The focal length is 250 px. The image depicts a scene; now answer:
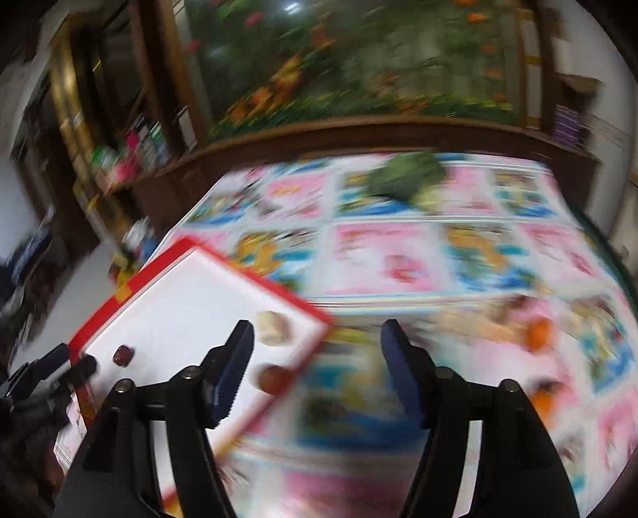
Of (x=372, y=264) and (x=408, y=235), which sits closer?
(x=372, y=264)

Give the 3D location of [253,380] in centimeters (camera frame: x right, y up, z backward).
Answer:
(-5.2, -9.7, -17.6)

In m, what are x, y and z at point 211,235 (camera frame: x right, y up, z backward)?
(-0.171, 0.039, -0.366)

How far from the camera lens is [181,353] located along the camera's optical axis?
0.198 metres

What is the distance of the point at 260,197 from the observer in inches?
16.73

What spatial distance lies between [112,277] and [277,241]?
6.974ft

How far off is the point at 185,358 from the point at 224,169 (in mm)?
1229

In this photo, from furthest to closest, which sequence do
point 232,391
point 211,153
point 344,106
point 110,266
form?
point 110,266, point 211,153, point 344,106, point 232,391

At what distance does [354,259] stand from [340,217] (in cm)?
9.2

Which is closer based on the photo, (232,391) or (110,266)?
(232,391)

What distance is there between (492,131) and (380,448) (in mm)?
1266

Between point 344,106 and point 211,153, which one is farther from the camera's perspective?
point 211,153

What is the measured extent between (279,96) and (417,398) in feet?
4.027

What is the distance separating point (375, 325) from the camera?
204mm

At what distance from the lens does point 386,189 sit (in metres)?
0.338

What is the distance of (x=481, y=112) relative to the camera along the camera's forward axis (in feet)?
2.707

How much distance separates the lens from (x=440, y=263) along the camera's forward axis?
9.59 inches

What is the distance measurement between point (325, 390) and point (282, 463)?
6.7cm

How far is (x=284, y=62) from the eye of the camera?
33.50 inches

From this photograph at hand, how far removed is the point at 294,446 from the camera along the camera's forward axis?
13.6 centimetres

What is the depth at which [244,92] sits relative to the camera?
98.1cm

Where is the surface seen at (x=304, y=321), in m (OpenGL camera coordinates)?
(-0.013, -0.055, -0.214)

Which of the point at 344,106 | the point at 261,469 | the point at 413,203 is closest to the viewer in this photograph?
the point at 261,469
